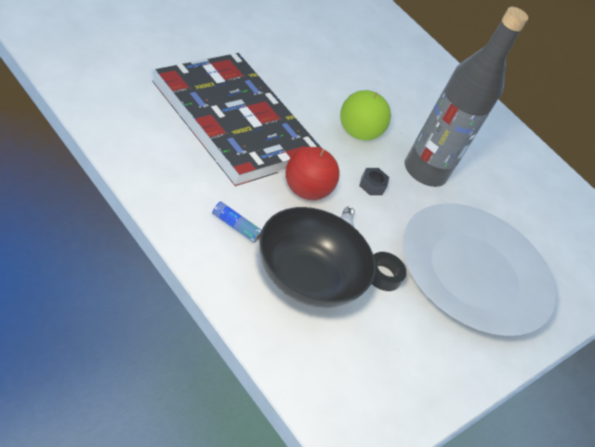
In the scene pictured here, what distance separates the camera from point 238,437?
2.002 metres

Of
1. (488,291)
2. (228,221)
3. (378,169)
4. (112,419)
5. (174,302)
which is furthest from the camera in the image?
(174,302)

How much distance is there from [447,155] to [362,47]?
0.345 meters

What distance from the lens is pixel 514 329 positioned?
1166 millimetres

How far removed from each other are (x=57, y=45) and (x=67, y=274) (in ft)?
3.218

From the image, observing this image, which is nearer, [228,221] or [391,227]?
[228,221]

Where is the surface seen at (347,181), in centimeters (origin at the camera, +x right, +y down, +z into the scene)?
(7.5, -6.3, 128.5)

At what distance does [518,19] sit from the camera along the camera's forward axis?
1145 mm

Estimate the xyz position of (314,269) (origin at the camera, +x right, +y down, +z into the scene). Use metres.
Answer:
(0.023, 0.061, 1.140)

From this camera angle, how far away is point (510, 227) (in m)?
1.305

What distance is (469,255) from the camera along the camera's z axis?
4.115 ft

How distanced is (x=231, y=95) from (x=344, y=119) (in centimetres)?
17.8

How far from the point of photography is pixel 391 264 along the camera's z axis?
3.872ft

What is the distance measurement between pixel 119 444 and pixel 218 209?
0.958 meters

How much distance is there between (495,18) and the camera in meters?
3.755

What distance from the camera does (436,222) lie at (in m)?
1.269

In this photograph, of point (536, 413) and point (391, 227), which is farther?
point (536, 413)
